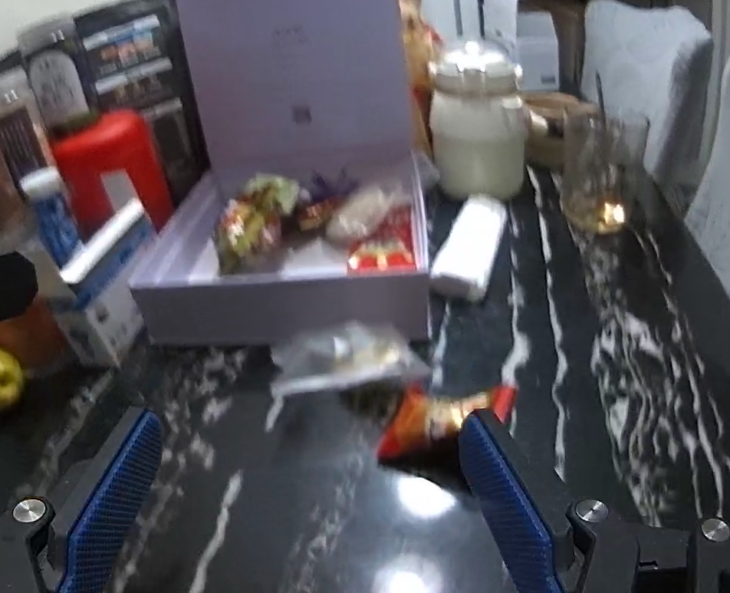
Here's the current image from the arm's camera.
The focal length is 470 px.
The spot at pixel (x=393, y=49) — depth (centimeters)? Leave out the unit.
41
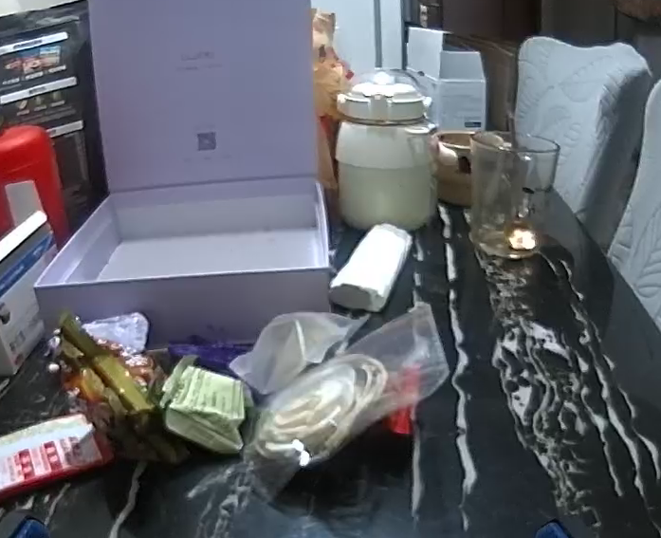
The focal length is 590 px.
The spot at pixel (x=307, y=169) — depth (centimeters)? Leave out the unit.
59
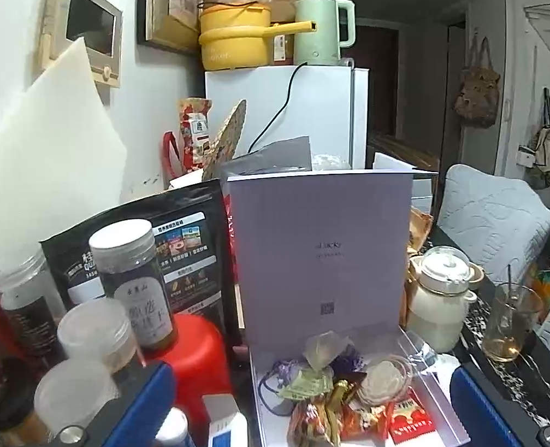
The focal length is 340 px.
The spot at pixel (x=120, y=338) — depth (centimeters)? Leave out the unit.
21
